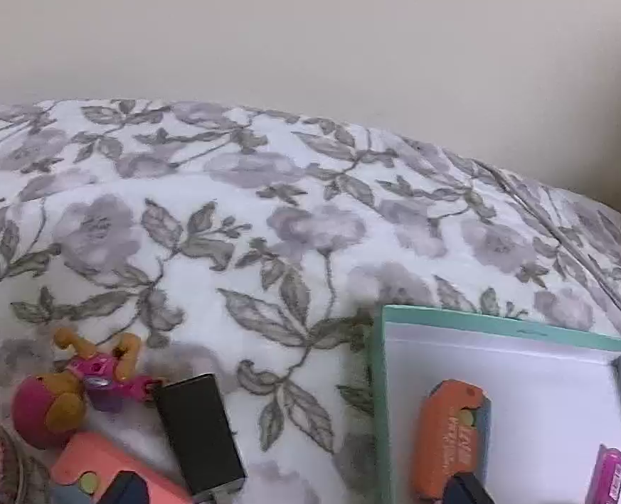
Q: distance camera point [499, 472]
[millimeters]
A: Approximately 214 millimeters.
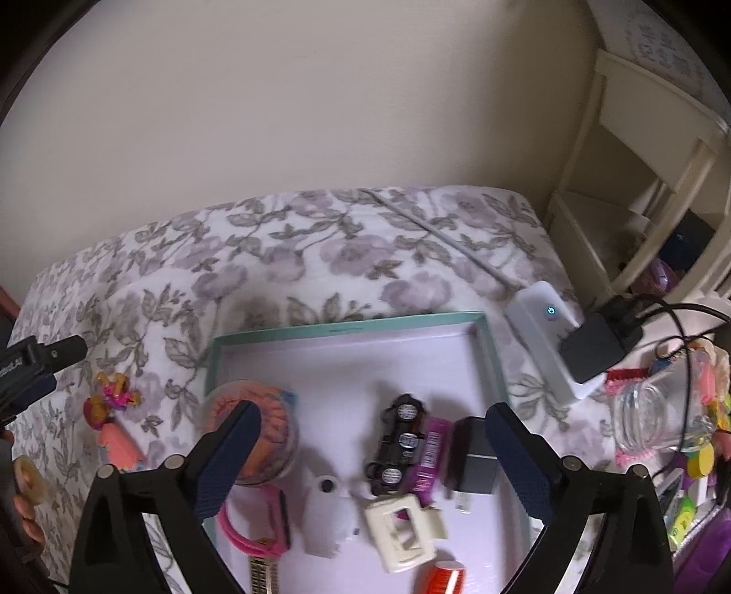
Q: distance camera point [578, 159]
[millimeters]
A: Approximately 285 millimeters.
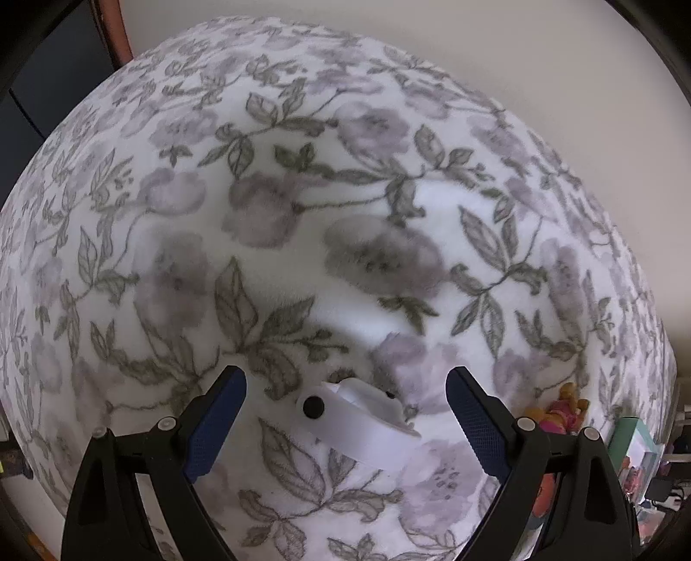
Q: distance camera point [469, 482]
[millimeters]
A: Approximately 129 millimeters.
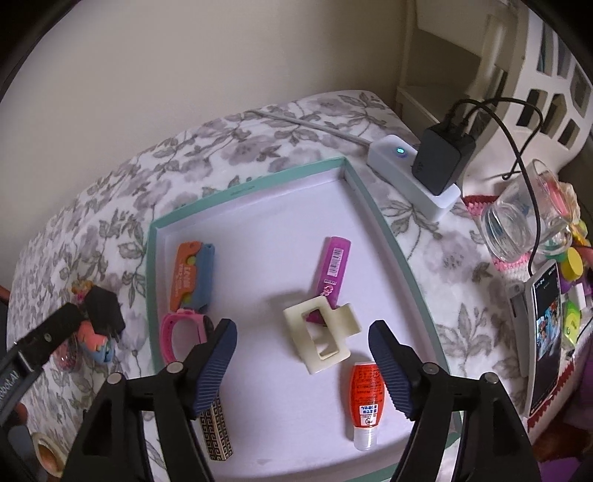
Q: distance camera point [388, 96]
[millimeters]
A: Approximately 374 millimeters.
